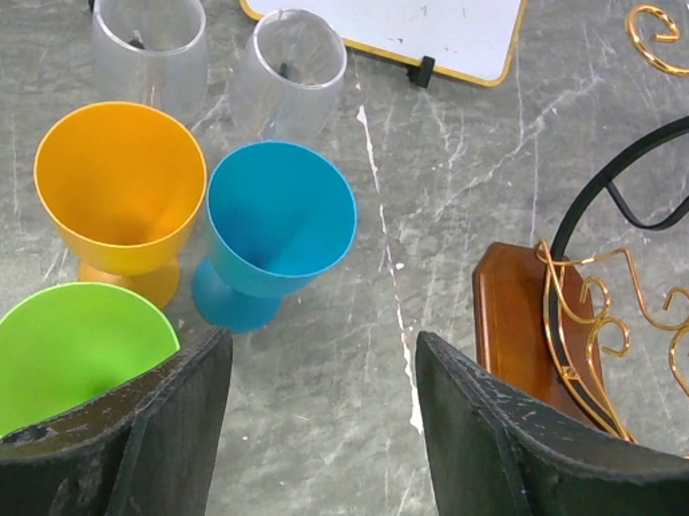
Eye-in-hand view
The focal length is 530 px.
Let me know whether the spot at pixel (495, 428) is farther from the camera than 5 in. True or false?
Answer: False
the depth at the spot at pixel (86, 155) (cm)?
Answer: Around 28.4 cm.
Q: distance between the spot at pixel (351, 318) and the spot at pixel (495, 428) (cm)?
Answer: Somewhere around 38.1 cm.
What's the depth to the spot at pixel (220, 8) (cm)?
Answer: 52.7 cm, roughly.
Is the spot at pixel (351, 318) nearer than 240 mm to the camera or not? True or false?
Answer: False
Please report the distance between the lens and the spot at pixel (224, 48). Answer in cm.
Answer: I'd say 51.1 cm.
